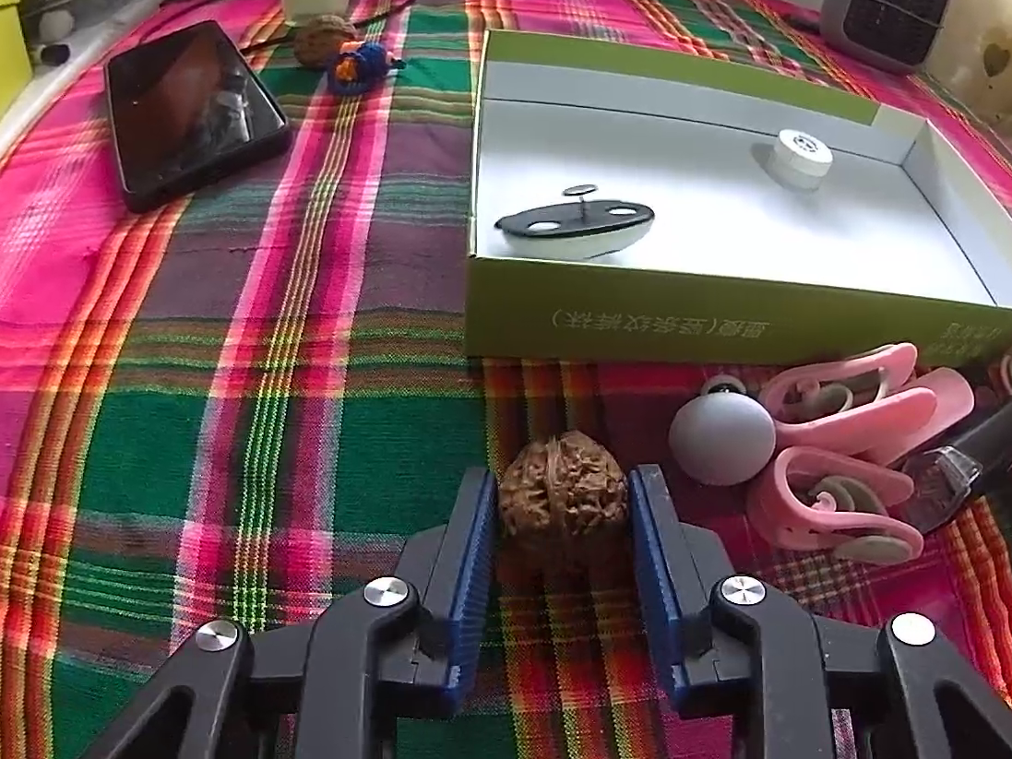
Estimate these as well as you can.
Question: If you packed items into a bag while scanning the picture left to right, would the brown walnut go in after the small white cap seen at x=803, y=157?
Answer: no

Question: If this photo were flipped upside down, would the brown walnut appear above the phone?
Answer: yes

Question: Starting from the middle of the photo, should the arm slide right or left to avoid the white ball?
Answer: left

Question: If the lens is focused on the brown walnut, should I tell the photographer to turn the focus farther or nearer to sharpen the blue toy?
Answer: farther

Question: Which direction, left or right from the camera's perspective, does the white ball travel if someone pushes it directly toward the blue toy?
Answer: left

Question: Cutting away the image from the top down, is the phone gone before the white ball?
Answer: yes

